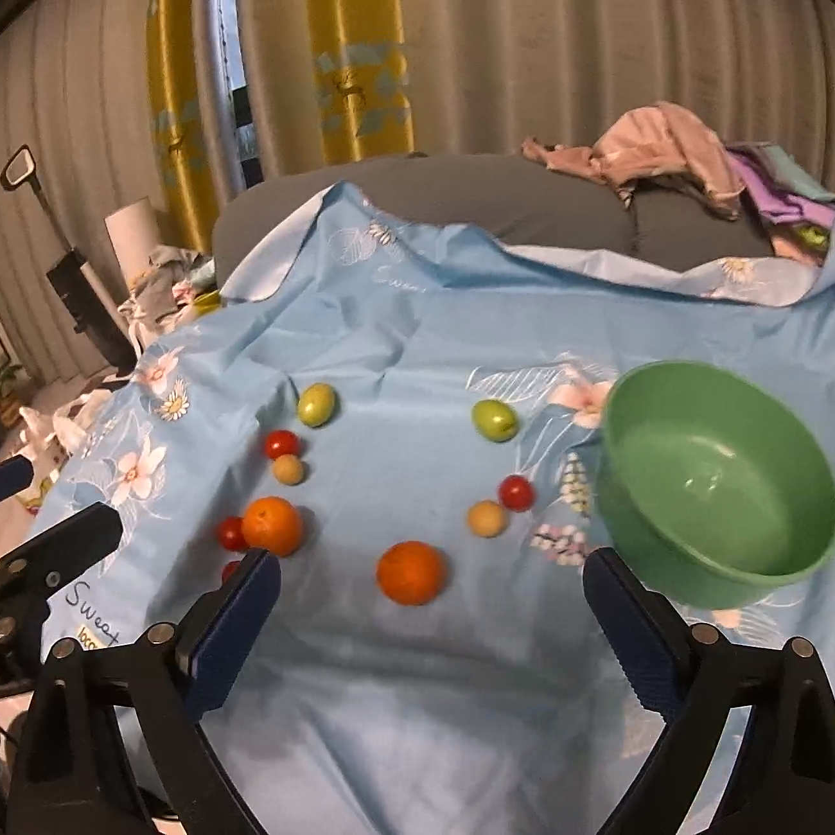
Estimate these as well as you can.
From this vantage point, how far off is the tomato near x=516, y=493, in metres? 0.281 metres
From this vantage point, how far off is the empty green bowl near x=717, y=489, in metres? 0.277 metres
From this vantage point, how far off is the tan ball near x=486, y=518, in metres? 0.271 metres
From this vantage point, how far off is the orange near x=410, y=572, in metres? 0.231 metres
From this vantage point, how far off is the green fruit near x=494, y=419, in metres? 0.334 metres
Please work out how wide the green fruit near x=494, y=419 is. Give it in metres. 0.042 metres
